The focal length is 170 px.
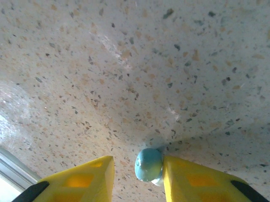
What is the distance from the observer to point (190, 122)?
0.082 meters

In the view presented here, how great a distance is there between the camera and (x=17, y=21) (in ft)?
0.272

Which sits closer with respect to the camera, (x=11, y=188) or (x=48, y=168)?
(x=48, y=168)

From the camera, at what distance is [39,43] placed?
8.6 cm

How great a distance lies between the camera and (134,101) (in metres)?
0.086

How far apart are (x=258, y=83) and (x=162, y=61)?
0.039m

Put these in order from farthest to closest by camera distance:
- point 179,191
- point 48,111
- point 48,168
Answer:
point 48,168, point 48,111, point 179,191

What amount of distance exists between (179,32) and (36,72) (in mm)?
83

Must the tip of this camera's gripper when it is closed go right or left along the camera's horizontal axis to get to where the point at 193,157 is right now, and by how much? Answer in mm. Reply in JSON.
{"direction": "right", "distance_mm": 32}

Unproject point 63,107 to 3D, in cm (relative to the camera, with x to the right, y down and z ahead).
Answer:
(-4.6, 0.3, 10.5)

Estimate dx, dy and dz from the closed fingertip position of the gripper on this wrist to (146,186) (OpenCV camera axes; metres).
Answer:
(0.007, 0.028, 0.029)

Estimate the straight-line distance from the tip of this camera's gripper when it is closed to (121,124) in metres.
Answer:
0.024

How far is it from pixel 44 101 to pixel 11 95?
1.12 inches

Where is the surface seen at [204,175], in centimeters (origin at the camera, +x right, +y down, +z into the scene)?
(2.9, 3.1, 6.9)

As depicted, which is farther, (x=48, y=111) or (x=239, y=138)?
(x=48, y=111)

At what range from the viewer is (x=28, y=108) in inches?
4.59

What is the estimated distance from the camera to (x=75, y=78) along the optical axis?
90 mm

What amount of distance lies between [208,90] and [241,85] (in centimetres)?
1.3

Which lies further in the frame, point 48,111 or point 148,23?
point 48,111

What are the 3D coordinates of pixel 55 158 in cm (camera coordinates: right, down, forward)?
(-6.9, 4.8, 14.1)

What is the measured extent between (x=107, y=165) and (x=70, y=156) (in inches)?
2.72

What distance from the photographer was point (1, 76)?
0.354ft

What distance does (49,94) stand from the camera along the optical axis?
103 mm

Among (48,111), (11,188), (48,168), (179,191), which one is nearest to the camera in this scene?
(179,191)

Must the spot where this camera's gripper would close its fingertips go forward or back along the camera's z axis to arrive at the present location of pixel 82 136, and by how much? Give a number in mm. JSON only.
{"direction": "forward", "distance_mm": 21}

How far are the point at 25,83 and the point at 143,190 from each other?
0.366 ft

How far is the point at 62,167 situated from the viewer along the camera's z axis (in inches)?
5.70
